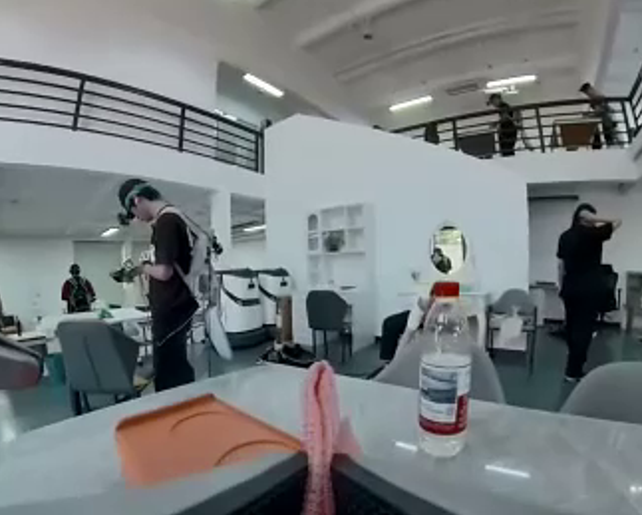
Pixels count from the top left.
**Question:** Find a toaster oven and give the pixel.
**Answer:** Not in the image.

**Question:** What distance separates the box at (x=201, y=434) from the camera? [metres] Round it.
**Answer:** 0.3

